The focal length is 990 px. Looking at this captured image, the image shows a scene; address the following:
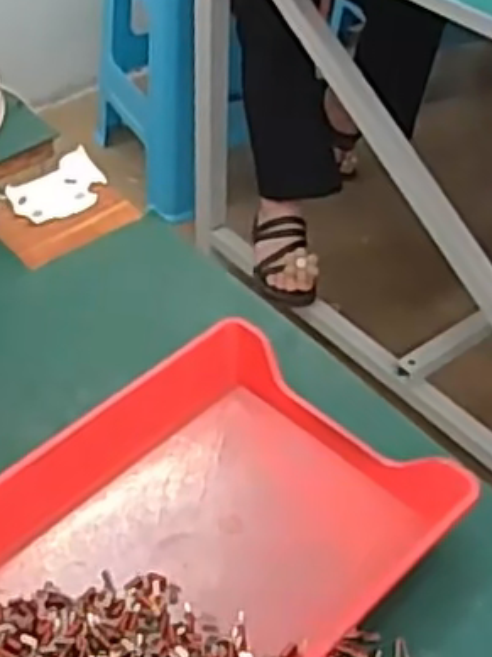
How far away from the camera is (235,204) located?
166.8cm

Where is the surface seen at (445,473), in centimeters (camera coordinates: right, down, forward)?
(9.9, 7.2, 49.7)

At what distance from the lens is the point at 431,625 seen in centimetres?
46.5

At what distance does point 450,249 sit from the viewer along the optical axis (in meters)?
1.266

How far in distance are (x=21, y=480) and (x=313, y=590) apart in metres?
0.155

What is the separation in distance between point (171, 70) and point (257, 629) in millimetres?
1456

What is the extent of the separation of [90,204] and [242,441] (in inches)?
9.70

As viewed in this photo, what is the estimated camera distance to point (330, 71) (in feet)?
4.419

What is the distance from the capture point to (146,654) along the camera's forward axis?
1.453ft

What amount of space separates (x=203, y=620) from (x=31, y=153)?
1.394 feet

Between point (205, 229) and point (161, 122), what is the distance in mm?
274

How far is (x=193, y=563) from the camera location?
0.489 meters

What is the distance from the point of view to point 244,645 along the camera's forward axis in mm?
454

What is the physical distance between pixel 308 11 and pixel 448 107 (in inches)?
44.87

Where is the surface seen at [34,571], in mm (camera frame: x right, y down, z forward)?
(-102, 117, 481)

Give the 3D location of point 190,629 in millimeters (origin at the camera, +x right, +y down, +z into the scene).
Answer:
(-26, 137, 459)

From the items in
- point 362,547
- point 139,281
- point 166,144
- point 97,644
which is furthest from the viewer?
point 166,144

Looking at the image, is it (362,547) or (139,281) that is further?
(139,281)

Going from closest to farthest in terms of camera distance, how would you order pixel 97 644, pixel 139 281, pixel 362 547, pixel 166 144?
1. pixel 97 644
2. pixel 362 547
3. pixel 139 281
4. pixel 166 144

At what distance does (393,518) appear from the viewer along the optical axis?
0.503 metres

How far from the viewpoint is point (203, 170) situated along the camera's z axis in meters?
1.642

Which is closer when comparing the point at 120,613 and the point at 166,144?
the point at 120,613

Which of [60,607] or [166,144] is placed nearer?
[60,607]
